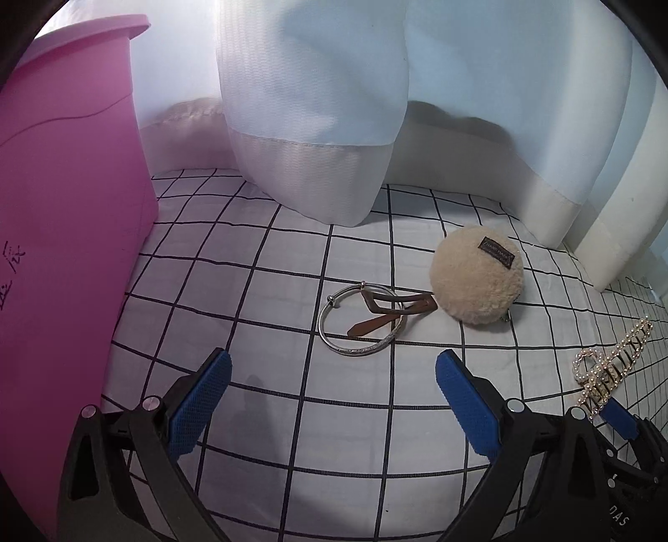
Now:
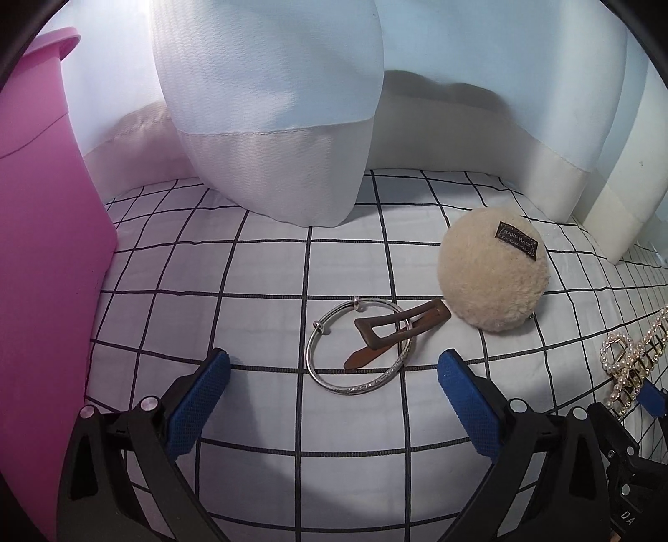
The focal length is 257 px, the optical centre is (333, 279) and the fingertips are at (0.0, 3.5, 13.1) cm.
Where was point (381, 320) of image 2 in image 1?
[380, 297]
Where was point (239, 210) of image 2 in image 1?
[272, 203]
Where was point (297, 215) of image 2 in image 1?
[322, 214]
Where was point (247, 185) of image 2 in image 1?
[285, 184]
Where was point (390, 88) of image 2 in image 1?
[411, 116]
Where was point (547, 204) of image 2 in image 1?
[540, 230]
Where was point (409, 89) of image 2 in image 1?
[427, 119]
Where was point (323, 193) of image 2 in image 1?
[346, 199]
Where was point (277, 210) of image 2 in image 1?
[306, 207]
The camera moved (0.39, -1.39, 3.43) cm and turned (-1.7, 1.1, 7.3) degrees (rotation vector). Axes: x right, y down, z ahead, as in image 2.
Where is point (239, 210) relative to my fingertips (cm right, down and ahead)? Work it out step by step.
Same point in image 1: (272, 203)
Lens distortion: too large to triangulate
Estimated depth ≈ 17.1 cm
Right of the camera ≈ -6.8 cm
Down from the camera ≈ -4.9 cm
Offset = (right, down, depth) - fingertips = (-6.8, -4.9, 17.1) - (0.0, 3.5, 13.1) = (-6.8, -8.4, 4.0) cm
Between the fingers? no
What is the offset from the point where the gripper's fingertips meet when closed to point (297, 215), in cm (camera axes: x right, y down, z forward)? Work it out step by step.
Same point in image 1: (322, 214)
Lens distortion: too large to triangulate
Estimated depth ≈ 15.5 cm
Right of the camera ≈ -2.3 cm
Down from the camera ≈ -4.0 cm
Offset = (right, down, depth) - fingertips = (-2.3, -4.0, 15.5) - (0.0, 3.5, 13.1) = (-2.3, -7.5, 2.4) cm
Between the fingers? no
